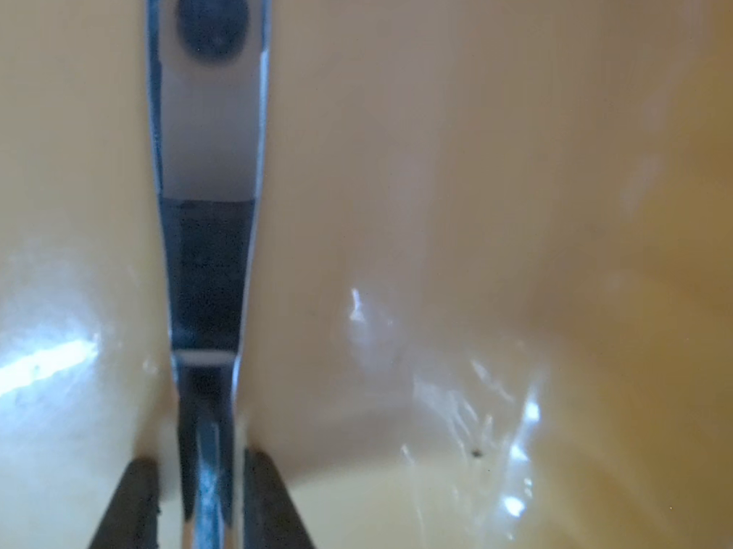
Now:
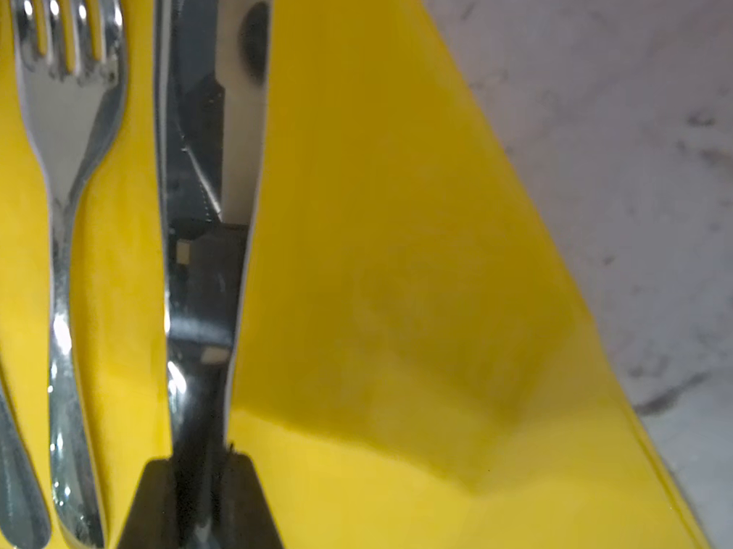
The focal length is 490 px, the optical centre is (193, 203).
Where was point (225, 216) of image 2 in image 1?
moved
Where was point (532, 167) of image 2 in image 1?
out of view
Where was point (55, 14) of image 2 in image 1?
out of view
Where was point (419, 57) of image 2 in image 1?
out of view
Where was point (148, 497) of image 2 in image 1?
on the gripper
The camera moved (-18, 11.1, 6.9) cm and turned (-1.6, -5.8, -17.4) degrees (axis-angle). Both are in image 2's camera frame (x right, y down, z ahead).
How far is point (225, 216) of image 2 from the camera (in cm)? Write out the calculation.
Same point in image 1: it moved, so can't triangulate
Depth by eye ≈ 7.3 cm
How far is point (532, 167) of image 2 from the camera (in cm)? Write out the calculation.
Same point in image 1: out of view, so can't triangulate
Depth by eye ≈ 8.1 cm
